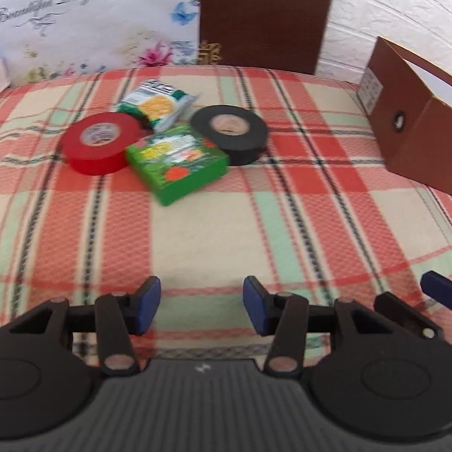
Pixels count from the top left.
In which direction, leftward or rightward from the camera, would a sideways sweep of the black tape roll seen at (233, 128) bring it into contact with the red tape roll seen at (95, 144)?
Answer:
leftward
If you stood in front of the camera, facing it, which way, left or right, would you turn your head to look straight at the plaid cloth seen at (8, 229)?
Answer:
right
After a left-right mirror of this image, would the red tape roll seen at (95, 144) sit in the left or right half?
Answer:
right
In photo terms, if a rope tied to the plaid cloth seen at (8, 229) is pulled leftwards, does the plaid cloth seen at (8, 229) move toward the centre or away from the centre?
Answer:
away from the centre
